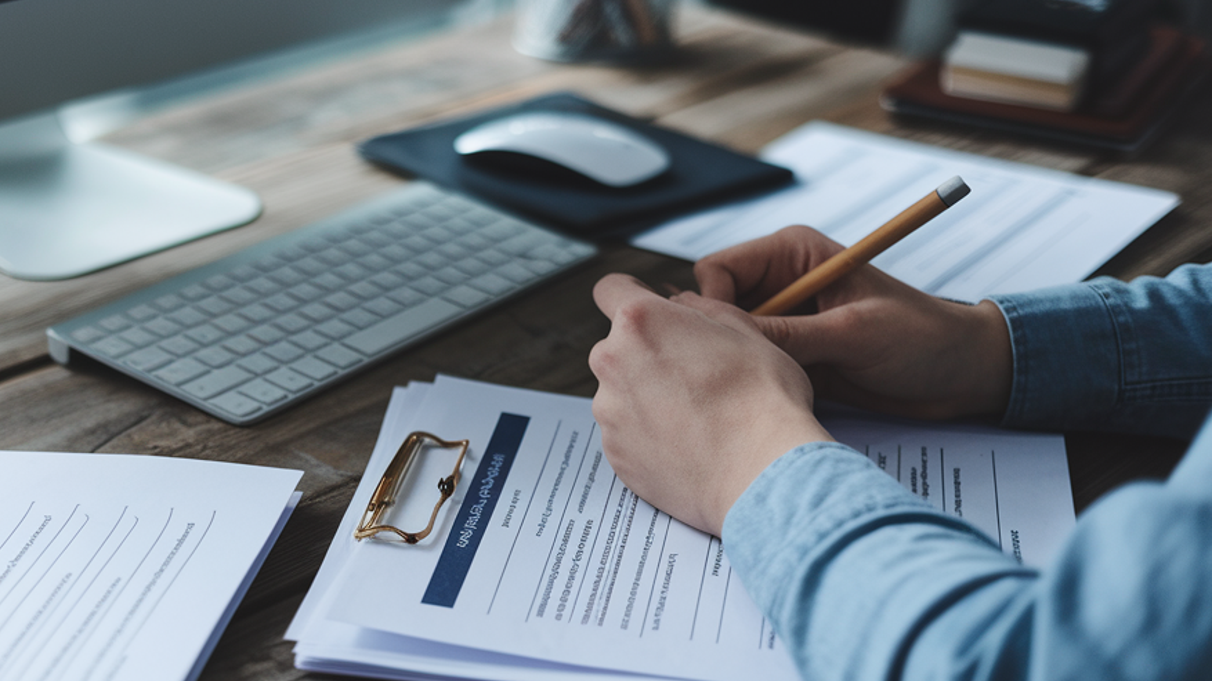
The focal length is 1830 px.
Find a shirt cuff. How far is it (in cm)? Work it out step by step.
Position in the image: (807, 517)
Edge pixels: (734, 569), (878, 468)
Apparent size = sqrt((878 - 734)**2 + (569 - 468)**2) = 176 px
True size ~ 6.0 cm
Depth = focal length * true size / apparent size = 1830 * 6.0 / 176 = 62.4 cm
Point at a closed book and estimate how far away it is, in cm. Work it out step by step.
Position in the image: (1078, 125)
Edge pixels: (883, 107), (1201, 75)
Apparent size = sqrt((1201 - 883)**2 + (107 - 75)**2) = 320 px
True size ~ 18.5 cm
Depth = focal length * true size / apparent size = 1830 * 18.5 / 320 = 105.8 cm
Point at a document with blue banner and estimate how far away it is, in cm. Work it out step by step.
Position in the image: (612, 558)
Edge pixels: (310, 596), (1068, 510)
Apparent size = sqrt((1068 - 310)**2 + (596 - 510)**2) = 763 px
True size ~ 27.4 cm
Depth = focal length * true size / apparent size = 1830 * 27.4 / 763 = 65.7 cm
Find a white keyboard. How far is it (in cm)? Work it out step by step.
Position in the image: (317, 300)
Edge pixels: (57, 358), (588, 247)
Apparent size = sqrt((588 - 57)**2 + (358 - 247)**2) = 542 px
True size ~ 24.7 cm
Depth = focal length * true size / apparent size = 1830 * 24.7 / 542 = 83.4 cm
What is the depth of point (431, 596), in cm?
64.3
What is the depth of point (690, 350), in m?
0.70
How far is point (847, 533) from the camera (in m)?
0.61
